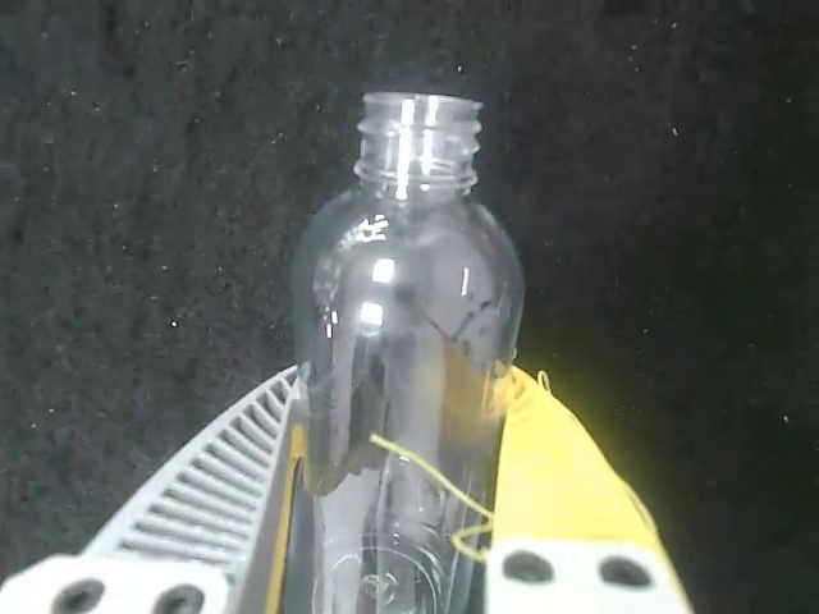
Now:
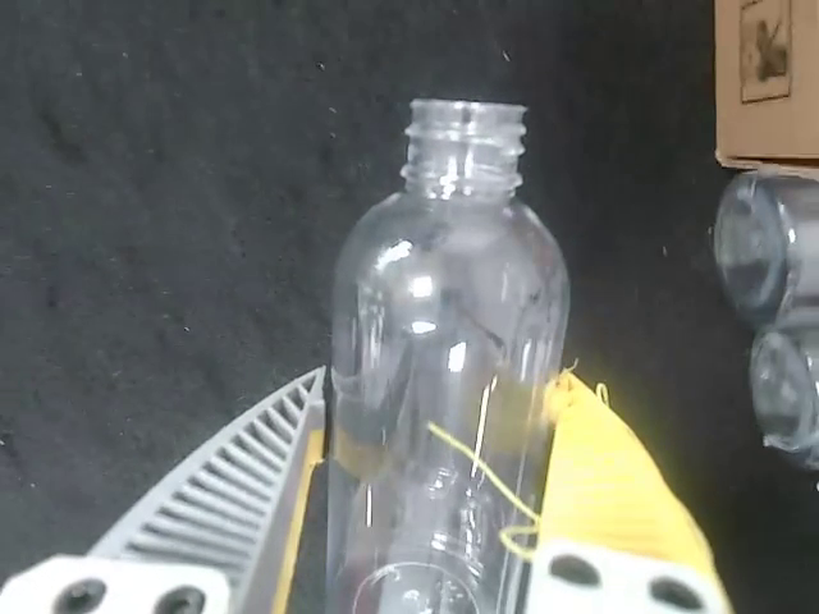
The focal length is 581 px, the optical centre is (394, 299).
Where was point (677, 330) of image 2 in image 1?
[762, 518]
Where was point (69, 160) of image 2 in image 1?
[113, 75]
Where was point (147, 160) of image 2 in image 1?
[207, 107]
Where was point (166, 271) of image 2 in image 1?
[176, 244]
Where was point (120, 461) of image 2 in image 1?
[20, 459]
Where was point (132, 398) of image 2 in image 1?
[67, 384]
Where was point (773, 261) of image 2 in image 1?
out of view
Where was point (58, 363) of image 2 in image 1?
out of view
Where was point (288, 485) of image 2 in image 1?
on the gripper
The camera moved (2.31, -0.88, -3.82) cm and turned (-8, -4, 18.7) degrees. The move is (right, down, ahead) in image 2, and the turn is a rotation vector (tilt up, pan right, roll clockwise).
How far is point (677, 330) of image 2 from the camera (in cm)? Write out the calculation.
Match in image 1: (762, 518)
Lens distortion: small
With the camera's turn undone = (762, 518) rotated by (8, 4, -18.7) degrees = (849, 303)
Shift in x = 849 - 677 = 172 px
Pixels from centre = 849 - 394 = 455 px
Depth = (focal length * move right - pixels from centre * move ahead) / shift = (581 * 2.31 - 455 * (-3.82)) / 172 = (1342.11 - (-1738.1)) / 172 = 3080.21 / 172 = 17.9 cm
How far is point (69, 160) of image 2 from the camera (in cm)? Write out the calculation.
Match in image 1: (113, 75)
Lens distortion: small
With the camera's turn undone = (113, 75) rotated by (8, 4, -18.7) degrees = (77, 88)
Shift in y = 88 - 160 = -72 px
Pixels from centre = 88 - 299 = -211 px
Depth = (focal length * move down - pixels from centre * move ahead) / shift = (581 * (-0.88) - (-211) * (-3.82)) / (-72) = (-511.28 - 806.02) / (-72) = -1317.3 / (-72) = 18.3 cm
